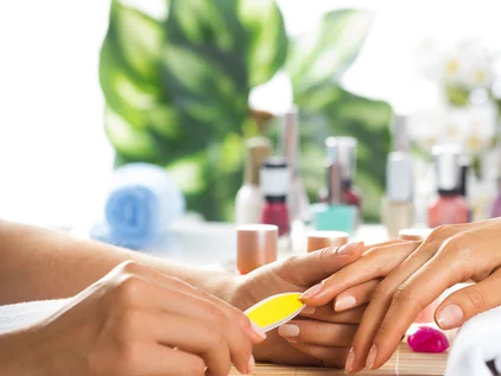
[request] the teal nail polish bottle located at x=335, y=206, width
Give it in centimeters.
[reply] 3.2 centimeters
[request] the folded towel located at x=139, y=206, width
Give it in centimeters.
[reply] 7.4 centimeters
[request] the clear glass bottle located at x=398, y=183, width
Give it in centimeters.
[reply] 2.2 centimeters
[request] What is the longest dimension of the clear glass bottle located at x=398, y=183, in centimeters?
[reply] 10.4 centimeters
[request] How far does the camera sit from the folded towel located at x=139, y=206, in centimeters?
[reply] 124.5 centimeters
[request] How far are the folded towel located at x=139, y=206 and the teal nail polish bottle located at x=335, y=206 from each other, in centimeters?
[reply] 16.4 centimeters
